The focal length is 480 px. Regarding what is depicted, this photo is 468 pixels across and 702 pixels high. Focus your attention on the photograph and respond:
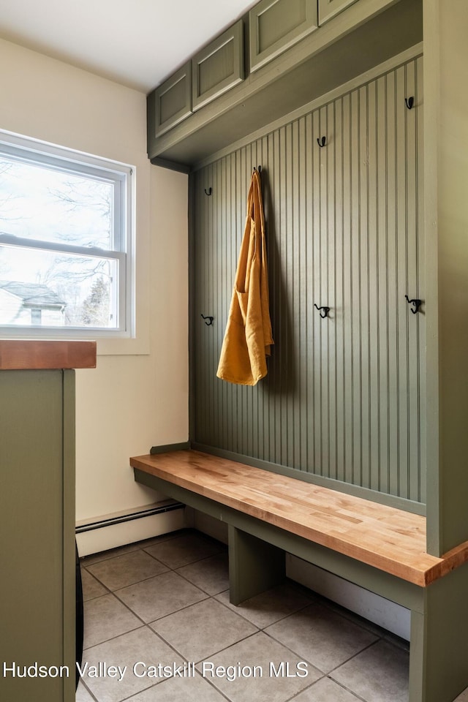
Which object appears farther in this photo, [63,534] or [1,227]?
[1,227]

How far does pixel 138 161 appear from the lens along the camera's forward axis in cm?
275

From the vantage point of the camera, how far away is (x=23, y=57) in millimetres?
2342

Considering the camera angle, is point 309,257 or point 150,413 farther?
point 150,413

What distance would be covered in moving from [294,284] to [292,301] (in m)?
0.08

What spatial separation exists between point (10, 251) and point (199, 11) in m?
1.40

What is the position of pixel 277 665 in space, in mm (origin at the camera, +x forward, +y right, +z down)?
(1653, 149, 1078)

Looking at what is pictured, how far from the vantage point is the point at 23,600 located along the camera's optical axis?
2.82ft

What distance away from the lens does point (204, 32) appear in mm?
2221

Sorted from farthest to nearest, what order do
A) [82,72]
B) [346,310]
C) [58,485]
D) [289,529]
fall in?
[82,72], [346,310], [289,529], [58,485]

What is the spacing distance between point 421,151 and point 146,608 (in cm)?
210

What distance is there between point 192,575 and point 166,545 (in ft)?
1.34

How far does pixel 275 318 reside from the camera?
7.78 ft

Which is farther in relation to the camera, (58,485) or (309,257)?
(309,257)

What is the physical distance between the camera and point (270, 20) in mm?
1960

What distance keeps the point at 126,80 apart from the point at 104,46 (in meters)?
0.29

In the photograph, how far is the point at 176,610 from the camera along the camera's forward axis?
2.00 metres

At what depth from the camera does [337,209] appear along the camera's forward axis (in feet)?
6.72

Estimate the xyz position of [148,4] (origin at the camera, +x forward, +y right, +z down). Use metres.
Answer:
(2.04, -0.36, -1.47)

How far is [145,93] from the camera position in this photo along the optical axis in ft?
9.08

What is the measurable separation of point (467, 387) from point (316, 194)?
3.56ft

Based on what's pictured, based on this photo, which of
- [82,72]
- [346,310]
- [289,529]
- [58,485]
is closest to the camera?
[58,485]

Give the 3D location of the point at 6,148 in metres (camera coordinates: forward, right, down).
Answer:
(2.38, -1.12, -1.00)
